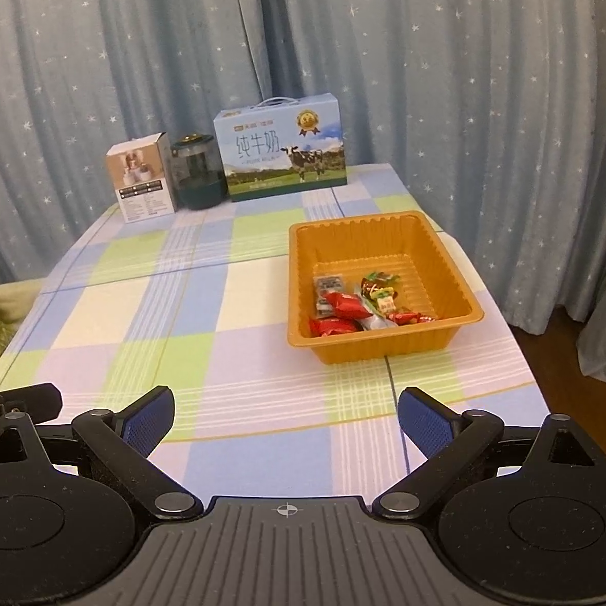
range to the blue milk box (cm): 81.5
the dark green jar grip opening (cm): 11.4
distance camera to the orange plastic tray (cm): 61.1
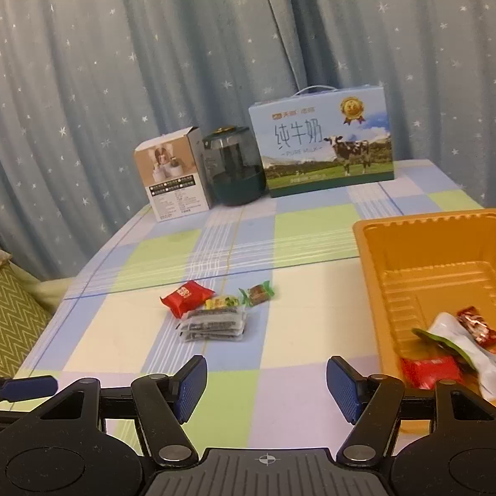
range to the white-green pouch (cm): 23.1
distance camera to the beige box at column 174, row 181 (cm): 65.5
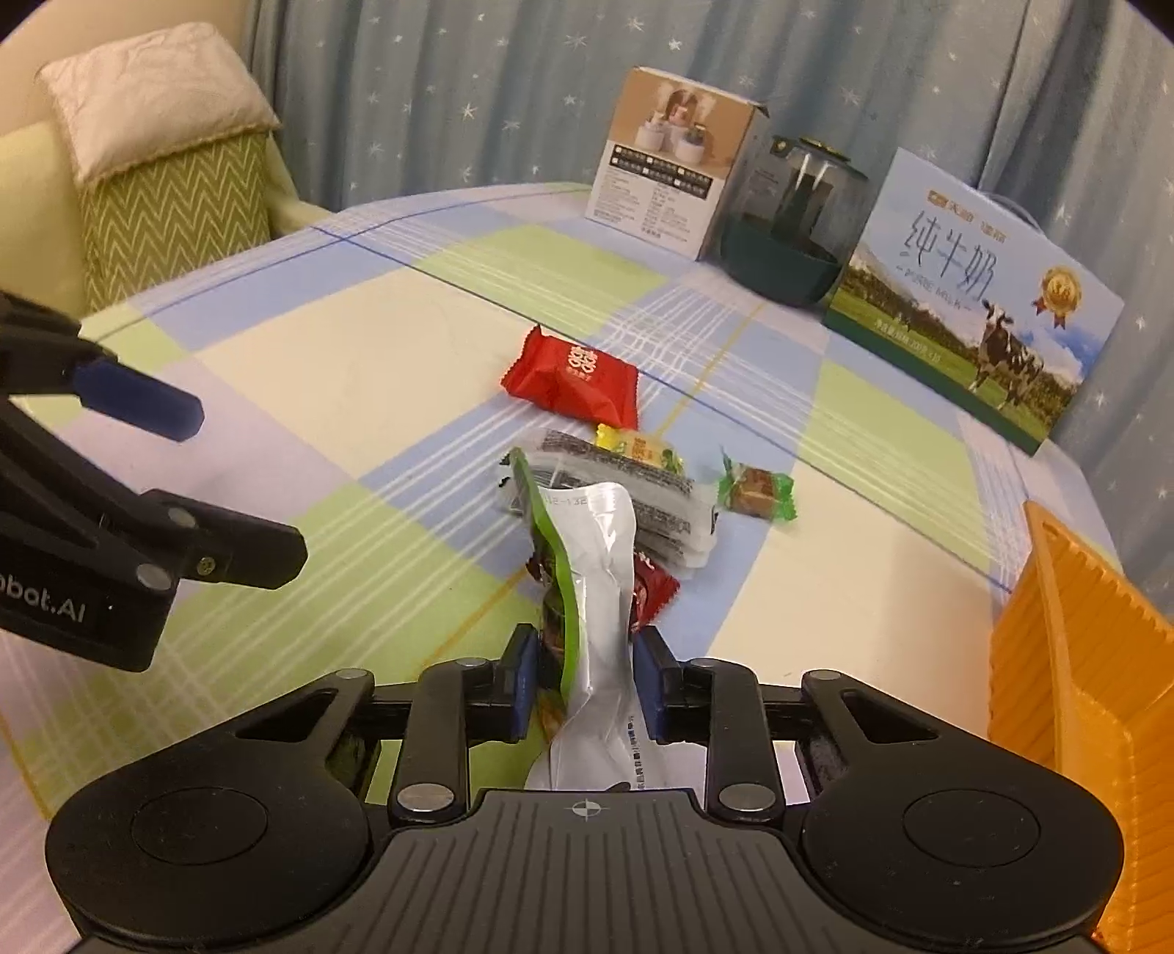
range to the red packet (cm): 25.6
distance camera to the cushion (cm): 62.6
